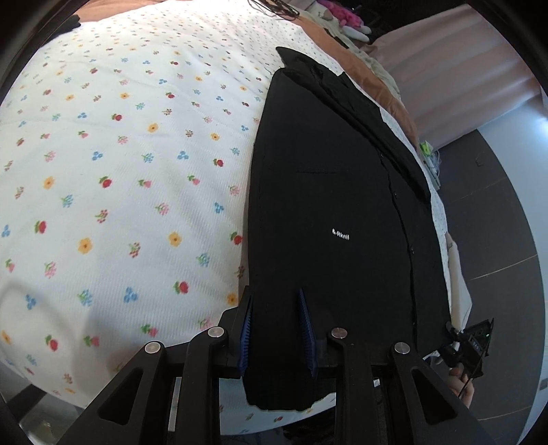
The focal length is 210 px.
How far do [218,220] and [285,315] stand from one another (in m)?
0.068

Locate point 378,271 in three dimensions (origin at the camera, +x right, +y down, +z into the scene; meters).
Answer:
(0.110, 0.037, 0.207)

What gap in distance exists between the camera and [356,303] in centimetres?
16.9

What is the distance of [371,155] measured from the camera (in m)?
0.314

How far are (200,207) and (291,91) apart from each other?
236 mm

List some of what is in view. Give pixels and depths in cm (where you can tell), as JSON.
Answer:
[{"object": "dark floor", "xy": [496, 223]}, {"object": "flowered sheet", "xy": [120, 170], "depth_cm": 9.2}, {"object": "brown blanket", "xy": [370, 81], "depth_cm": 62.3}, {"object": "black jacket", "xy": [342, 205], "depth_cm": 20.2}]

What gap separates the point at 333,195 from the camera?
0.651 ft

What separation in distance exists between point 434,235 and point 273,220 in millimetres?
473

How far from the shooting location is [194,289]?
0.103 metres

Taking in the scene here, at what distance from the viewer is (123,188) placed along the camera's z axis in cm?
9.1

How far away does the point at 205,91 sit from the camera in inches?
6.08

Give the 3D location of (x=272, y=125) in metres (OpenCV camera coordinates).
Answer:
(-0.004, -0.108, 0.186)

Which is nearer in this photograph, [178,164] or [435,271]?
[178,164]

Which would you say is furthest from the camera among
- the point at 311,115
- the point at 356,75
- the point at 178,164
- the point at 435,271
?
the point at 356,75

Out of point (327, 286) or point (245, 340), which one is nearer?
point (245, 340)

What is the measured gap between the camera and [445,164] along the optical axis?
1.511 m

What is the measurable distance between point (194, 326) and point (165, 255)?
3.9 centimetres

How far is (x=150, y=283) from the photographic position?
89 mm
